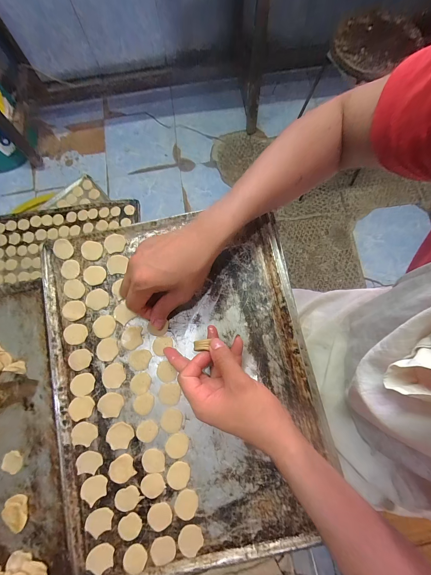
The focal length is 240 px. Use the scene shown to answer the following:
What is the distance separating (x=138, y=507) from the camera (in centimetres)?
27.5

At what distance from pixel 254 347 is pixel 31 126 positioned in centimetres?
196.0

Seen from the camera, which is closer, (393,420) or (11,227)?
(393,420)

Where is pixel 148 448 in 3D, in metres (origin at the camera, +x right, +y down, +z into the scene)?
(-0.087, 0.214, 0.296)

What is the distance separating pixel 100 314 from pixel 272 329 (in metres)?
0.244

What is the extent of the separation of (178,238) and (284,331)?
18.5cm

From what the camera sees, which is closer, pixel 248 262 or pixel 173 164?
pixel 248 262

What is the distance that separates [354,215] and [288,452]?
4.494 feet

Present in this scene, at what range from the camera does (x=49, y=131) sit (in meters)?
1.630

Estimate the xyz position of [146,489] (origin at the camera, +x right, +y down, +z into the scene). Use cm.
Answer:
(-8.7, 25.9, 28.0)

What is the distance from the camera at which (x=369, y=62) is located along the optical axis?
86.1cm

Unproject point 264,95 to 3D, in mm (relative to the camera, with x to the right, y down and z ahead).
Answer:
(279, -1043, 1511)

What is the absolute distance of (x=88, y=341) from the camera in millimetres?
339

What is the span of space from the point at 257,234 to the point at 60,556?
1.719ft

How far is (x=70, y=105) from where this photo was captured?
163.3 centimetres

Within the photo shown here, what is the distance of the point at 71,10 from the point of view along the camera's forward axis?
1515mm

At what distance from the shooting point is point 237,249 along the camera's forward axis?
0.371 metres

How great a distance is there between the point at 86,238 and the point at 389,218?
1.432m

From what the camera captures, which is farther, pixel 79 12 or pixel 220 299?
pixel 79 12

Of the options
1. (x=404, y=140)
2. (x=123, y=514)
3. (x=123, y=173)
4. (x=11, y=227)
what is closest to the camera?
(x=404, y=140)

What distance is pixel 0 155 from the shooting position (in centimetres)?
146.9

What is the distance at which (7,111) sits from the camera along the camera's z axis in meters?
1.399

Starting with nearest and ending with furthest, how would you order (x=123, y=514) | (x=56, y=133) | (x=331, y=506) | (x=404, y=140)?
1. (x=331, y=506)
2. (x=404, y=140)
3. (x=123, y=514)
4. (x=56, y=133)
